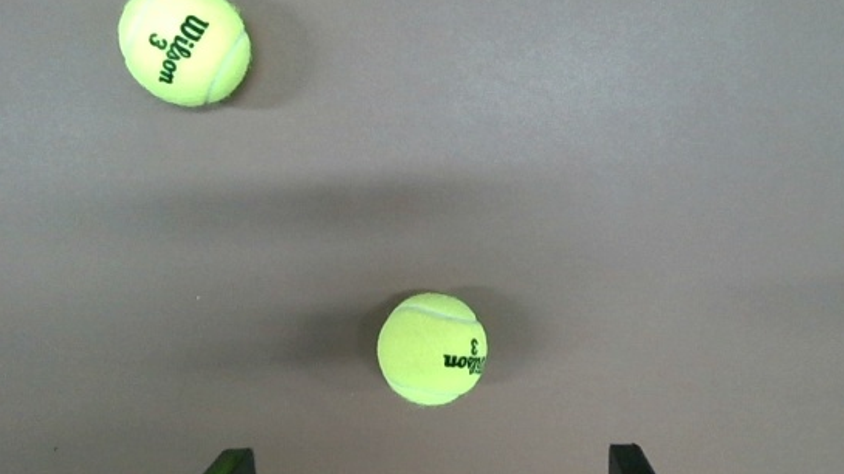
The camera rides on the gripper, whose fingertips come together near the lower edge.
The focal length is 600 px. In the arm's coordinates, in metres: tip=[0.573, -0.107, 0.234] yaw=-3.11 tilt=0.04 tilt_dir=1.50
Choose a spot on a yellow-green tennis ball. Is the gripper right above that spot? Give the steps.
Yellow-green tennis ball: pixel (185, 45)
Spot straight below the gripper: (454, 273)
Offset right in the picture ≈ -0.140 m
Offset up in the picture ≈ 0.138 m
Picture right, in the arm's axes = (cos(yaw), sin(yaw)) = (cos(-3.11), sin(-3.11)) = (-1.000, -0.032)
Picture up, in the arm's axes = (-sin(yaw), cos(yaw)) = (0.032, -1.000)
Move = offset right · picture right + offset up · picture up = -0.140 · (-1.000, -0.032) + 0.138 · (0.032, -1.000) = (0.144, -0.134) m
Target = tip + move = (0.573, -0.107) + (0.144, -0.134) = (0.717, -0.241) m
Distance to move = √(0.144² + (-0.134)²) = 0.197 m
Lined up (within 0.02 m)? 0.197 ≥ 0.02, so no
